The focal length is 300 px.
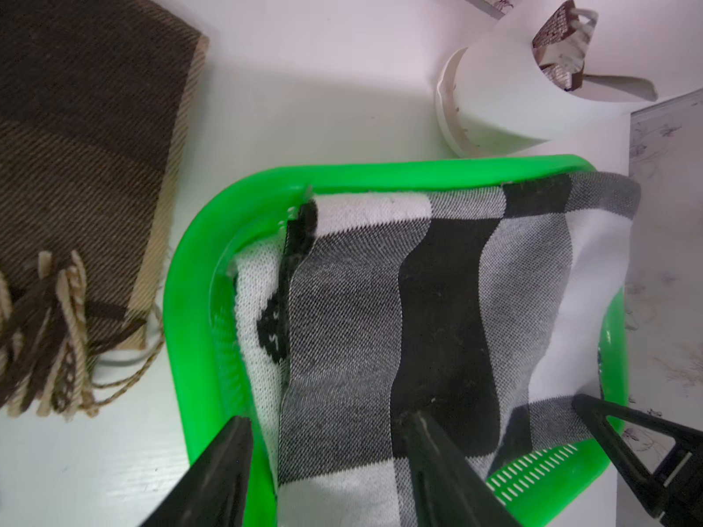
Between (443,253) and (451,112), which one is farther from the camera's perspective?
(451,112)

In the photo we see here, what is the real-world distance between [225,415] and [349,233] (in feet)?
0.38

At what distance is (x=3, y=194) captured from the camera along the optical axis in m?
0.15

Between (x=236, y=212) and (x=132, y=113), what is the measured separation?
0.10 metres

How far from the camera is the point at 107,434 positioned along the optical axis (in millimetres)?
188

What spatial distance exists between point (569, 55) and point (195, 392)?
333 mm

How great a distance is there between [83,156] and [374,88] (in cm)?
23.6

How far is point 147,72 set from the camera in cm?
17.9

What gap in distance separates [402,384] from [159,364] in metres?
0.17

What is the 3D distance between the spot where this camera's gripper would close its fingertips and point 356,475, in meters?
0.12

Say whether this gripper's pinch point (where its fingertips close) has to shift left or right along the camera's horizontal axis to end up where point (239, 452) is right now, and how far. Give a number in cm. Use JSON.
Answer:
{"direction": "left", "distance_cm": 2.5}

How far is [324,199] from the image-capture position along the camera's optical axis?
15.3 cm

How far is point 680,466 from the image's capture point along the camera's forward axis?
0.765 ft

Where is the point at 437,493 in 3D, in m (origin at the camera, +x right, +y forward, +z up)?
(0.022, 0.078, -0.056)

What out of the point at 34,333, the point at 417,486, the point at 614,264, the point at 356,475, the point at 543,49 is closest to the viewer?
the point at 417,486

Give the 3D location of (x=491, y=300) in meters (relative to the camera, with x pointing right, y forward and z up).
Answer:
(0.103, 0.227, -0.026)

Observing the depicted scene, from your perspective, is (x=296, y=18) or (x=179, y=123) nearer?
(x=179, y=123)

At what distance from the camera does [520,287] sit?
23.2 centimetres

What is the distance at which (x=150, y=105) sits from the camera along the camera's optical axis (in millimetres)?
179

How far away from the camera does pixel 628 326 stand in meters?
0.57

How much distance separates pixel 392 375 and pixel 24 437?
230 mm

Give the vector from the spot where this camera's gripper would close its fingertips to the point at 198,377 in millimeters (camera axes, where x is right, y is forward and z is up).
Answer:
(-74, 53, -6)

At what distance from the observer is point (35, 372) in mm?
145

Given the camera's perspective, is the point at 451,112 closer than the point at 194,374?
No

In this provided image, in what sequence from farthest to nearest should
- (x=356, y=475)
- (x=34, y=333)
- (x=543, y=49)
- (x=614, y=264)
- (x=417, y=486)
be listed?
1. (x=614, y=264)
2. (x=543, y=49)
3. (x=356, y=475)
4. (x=34, y=333)
5. (x=417, y=486)

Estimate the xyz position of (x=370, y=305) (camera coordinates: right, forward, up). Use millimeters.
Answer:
(11, 184, -24)

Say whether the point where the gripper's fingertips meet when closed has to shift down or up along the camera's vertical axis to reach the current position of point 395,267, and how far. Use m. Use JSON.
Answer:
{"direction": "up", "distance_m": 0.047}
